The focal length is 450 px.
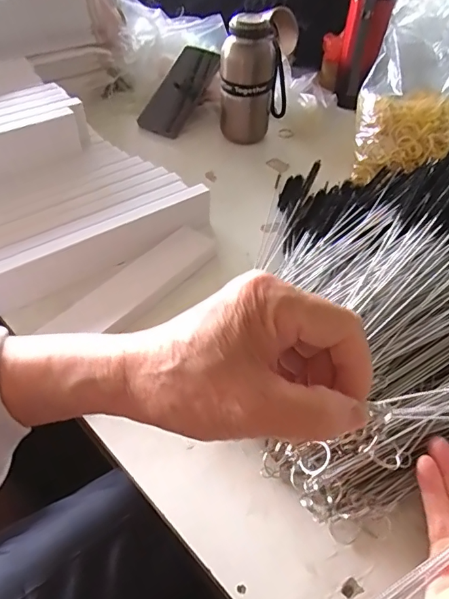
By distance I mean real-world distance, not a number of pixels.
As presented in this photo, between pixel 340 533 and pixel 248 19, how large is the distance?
22.57 inches

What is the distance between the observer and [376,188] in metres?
0.509

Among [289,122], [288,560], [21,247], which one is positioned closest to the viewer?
[288,560]

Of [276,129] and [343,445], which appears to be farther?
[276,129]

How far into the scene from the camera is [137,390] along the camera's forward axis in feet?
0.694

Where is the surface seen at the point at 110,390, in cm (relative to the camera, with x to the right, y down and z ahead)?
(-5.4, 4.3, 21.5)

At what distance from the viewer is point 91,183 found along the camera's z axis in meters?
0.532

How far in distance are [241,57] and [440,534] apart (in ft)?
1.891

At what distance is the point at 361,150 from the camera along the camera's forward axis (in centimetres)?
62.1

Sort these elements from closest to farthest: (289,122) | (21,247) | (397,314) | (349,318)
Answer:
(349,318), (397,314), (21,247), (289,122)

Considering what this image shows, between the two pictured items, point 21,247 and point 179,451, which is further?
point 21,247

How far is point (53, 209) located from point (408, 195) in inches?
14.88

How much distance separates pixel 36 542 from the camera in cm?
46.0

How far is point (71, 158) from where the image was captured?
56.7cm

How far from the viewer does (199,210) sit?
0.535 metres

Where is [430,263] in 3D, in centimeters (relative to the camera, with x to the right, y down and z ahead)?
(17.6, -3.0, 38.8)

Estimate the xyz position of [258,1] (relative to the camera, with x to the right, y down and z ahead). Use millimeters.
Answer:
(62, -537, 818)

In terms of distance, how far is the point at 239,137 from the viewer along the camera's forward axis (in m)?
0.682

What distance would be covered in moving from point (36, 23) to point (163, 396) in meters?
0.685

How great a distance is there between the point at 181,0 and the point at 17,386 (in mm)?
928

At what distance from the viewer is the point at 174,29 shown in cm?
74.7

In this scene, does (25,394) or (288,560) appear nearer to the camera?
(25,394)

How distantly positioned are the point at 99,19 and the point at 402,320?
0.669 metres
